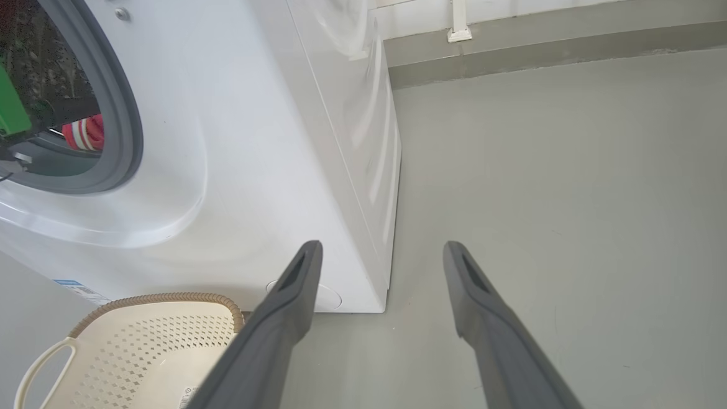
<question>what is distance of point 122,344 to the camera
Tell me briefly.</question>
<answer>In this image, the depth of point 122,344 is roughly 46.6 cm.</answer>
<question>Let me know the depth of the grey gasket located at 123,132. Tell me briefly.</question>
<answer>The camera is separated from the grey gasket located at 123,132 by 26.4 cm.</answer>
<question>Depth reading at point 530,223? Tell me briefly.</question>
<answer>The camera sees point 530,223 at a depth of 49.5 cm.</answer>
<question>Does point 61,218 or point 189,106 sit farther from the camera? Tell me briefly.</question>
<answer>Measured from the camera, the farther of point 61,218 and point 189,106 is point 61,218.</answer>
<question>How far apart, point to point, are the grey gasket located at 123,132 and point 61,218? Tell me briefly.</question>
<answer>Measured point to point, the grey gasket located at 123,132 and point 61,218 are 23.3 cm apart.</answer>
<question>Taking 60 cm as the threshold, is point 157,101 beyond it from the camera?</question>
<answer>No.</answer>
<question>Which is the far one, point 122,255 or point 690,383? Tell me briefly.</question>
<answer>Depth comparison of point 122,255 and point 690,383: the farther is point 122,255.</answer>
